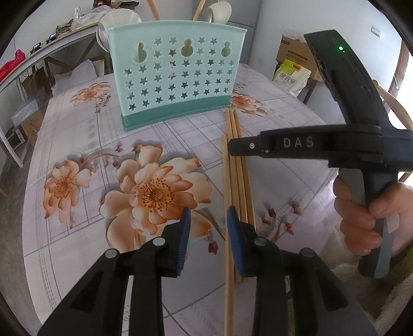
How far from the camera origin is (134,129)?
19.8 centimetres

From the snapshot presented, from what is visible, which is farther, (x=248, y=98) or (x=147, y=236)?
(x=248, y=98)

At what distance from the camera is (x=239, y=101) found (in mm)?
284

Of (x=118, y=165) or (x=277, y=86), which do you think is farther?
(x=277, y=86)

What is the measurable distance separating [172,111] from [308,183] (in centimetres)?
21.1

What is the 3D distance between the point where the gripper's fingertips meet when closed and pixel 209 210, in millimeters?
10

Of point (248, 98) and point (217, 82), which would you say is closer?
point (217, 82)

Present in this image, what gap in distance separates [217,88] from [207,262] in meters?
0.23

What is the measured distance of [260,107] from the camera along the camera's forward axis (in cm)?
28.0

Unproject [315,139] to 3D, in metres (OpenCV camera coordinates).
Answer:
(0.060, -0.019, 0.071)

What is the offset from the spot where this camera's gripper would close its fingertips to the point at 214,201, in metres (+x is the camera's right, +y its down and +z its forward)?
(0.007, -0.009, 0.016)

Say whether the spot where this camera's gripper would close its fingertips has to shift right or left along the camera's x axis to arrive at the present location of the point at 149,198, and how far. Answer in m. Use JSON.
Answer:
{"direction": "left", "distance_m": 0.053}

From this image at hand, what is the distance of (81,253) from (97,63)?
153.8 cm

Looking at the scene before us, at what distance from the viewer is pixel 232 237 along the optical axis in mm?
92

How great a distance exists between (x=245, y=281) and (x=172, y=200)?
0.10 metres

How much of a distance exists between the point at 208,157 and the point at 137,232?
0.11 metres

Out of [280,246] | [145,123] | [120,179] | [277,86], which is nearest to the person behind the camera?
[280,246]

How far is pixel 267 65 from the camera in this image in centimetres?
149.5

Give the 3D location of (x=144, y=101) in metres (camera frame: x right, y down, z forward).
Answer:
(-0.081, -0.095, 0.180)

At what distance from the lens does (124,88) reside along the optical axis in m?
0.15

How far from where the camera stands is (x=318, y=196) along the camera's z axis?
0.531ft

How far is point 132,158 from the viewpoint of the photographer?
167 mm

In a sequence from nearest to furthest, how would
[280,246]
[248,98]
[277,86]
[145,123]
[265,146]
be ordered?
1. [265,146]
2. [280,246]
3. [145,123]
4. [248,98]
5. [277,86]

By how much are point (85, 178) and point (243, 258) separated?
0.579 ft

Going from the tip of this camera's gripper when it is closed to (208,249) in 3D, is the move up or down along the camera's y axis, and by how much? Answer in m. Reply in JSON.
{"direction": "down", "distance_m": 0.025}

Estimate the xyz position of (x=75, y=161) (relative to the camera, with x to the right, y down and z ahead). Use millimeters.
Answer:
(-170, -16, 154)

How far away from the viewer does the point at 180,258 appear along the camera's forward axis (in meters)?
0.07
